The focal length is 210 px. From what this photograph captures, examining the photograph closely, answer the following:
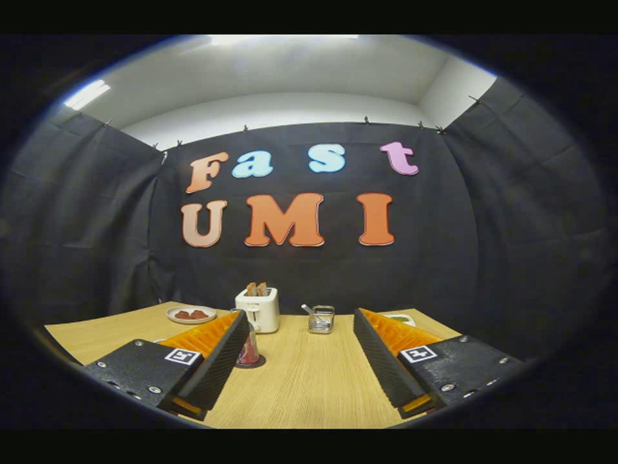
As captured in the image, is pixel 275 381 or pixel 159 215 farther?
pixel 159 215

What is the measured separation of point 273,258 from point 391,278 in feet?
1.896

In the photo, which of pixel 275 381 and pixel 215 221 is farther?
pixel 215 221

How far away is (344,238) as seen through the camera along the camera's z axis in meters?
0.979

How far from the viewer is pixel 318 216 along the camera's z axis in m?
0.998

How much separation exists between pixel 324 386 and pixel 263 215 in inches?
34.36

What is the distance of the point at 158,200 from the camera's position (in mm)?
1054

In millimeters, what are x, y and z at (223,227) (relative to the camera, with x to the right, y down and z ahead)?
(-445, -28, 1032)

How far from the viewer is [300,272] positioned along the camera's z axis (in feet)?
3.204

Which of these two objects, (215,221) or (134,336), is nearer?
(134,336)

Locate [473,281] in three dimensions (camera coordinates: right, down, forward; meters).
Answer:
(0.932, 0.299, 0.883)

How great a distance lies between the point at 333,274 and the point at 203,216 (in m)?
0.768

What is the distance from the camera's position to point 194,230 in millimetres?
1044

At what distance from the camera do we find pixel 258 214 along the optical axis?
102.3cm

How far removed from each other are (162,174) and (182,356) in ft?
4.754

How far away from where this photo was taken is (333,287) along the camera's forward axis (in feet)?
3.127

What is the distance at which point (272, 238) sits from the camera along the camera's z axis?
100.6 cm

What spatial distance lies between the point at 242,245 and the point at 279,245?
194mm

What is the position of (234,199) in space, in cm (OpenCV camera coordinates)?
(-39.0, -19.9, 104.5)

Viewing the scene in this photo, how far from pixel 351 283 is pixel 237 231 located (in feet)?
2.073

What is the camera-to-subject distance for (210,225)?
3.402 ft
